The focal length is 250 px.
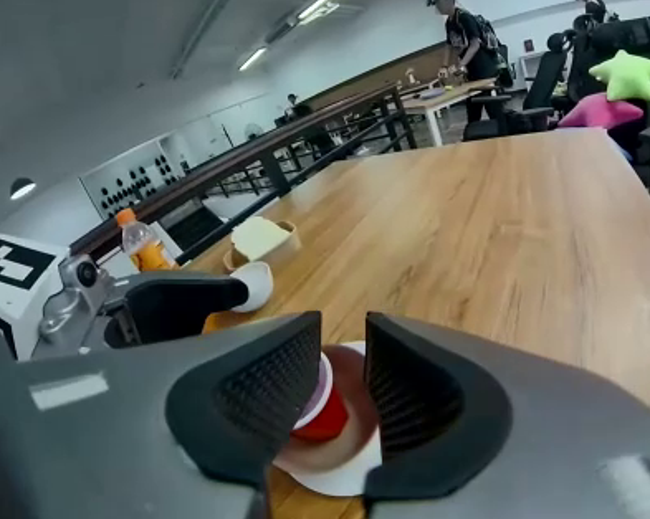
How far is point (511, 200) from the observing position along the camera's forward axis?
1.214 feet

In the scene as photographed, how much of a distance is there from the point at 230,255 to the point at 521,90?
18.083 feet

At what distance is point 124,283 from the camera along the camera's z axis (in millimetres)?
190

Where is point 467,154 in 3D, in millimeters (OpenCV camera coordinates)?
(402, -279, 592)

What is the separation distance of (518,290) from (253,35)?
21.780 feet

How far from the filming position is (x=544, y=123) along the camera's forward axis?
0.835 meters

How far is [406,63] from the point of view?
413.1cm

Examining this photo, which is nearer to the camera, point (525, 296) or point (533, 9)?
point (525, 296)

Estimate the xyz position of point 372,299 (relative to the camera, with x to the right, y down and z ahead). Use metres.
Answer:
(0.066, 0.058, 0.353)

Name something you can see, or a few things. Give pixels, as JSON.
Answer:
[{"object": "cup", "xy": [323, 414]}]

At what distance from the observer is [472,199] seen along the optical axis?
429 millimetres

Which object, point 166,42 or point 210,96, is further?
point 210,96

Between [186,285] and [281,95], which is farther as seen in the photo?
[281,95]

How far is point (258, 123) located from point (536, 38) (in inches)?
251.26

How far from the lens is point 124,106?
13.782 feet

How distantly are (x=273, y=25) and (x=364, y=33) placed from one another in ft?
6.879

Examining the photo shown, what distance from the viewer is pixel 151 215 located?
72.3 centimetres

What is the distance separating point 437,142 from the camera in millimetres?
1751
